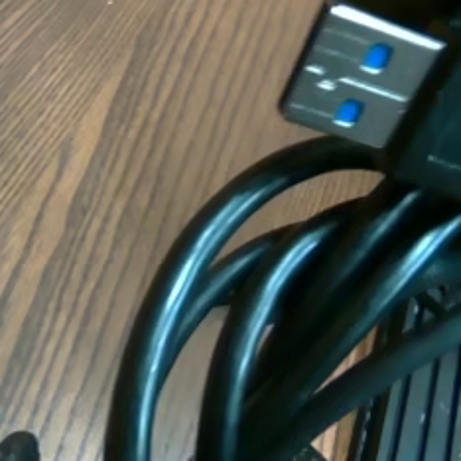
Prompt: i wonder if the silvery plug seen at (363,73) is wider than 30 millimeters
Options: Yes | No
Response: No

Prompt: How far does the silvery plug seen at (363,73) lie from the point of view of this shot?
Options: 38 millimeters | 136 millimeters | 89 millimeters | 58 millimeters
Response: 89 millimeters

